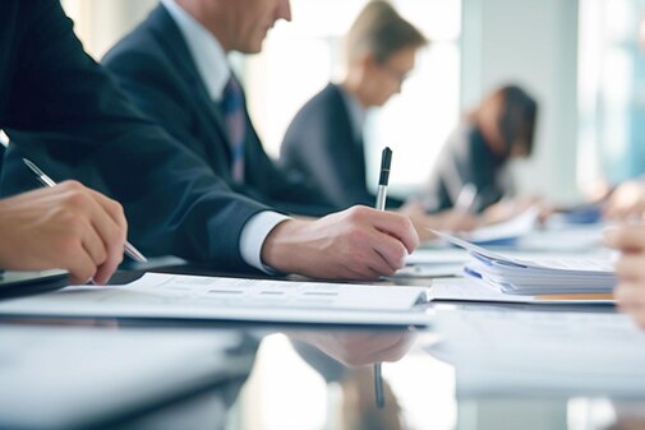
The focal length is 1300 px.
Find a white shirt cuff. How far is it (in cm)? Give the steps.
Position in the image: (258, 237)
Edge pixels: (250, 266), (266, 211)
Span in pixels = sqrt((266 - 250)**2 + (266 - 211)**2) = 57 px
Physical span ~ 6.9 cm
Distance = focal length * physical span / span in pixels = 1300 * 6.9 / 57 = 157.4 cm
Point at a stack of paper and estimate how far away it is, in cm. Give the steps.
Position in the image: (538, 272)
Edge pixels: (441, 235), (614, 281)
Span in pixels = sqrt((614 - 441)**2 + (281 - 235)**2) = 179 px
Physical span ~ 18.9 cm
Distance = focal length * physical span / span in pixels = 1300 * 18.9 / 179 = 137.3 cm
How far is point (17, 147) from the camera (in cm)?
173.8
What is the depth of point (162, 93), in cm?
196.8
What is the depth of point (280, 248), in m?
1.549
